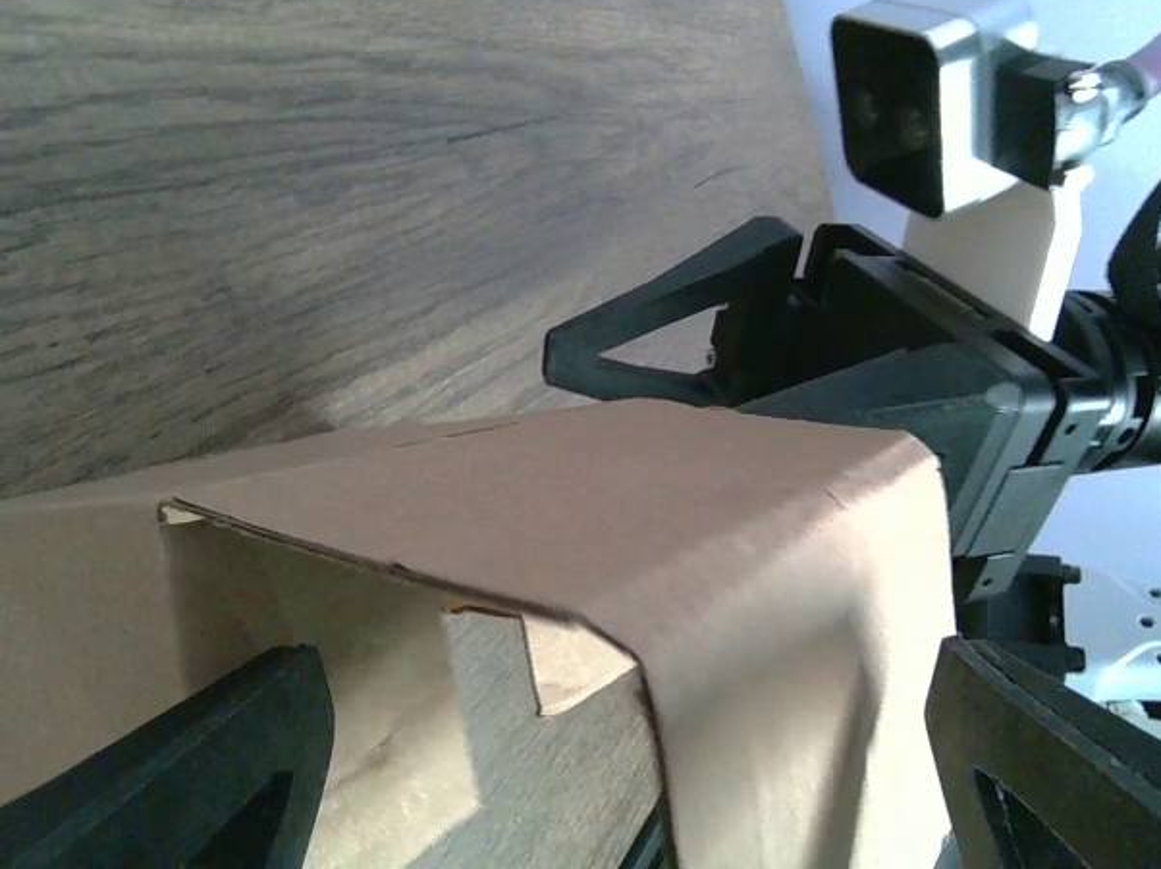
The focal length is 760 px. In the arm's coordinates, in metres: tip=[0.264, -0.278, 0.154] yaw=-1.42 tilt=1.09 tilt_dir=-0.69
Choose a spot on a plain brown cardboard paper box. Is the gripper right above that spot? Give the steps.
Plain brown cardboard paper box: at (756, 559)
Spot straight below the gripper: (125, 633)
Gap right in the image ≈ -0.008 m (measured parallel to the ground, though from here the point appears right of the landing spot)
Gap up in the image ≈ 0.016 m
Image right, in the arm's axes = (cos(yaw), sin(yaw)) = (cos(-1.42), sin(-1.42)) = (0.150, -0.989)
Image up, in the arm's axes = (-sin(yaw), cos(yaw)) = (0.989, 0.150)
Move = gap right × image right + gap up × image up = -0.008 × (0.150, -0.989) + 0.016 × (0.989, 0.150) = (0.015, 0.010) m
Target = tip + move = (0.264, -0.278) + (0.015, 0.010) = (0.279, -0.268) m
Distance to move = √(0.015² + 0.010²) = 0.018 m
Lined up (within 0.02 m)? 0.018 < 0.02, so yes
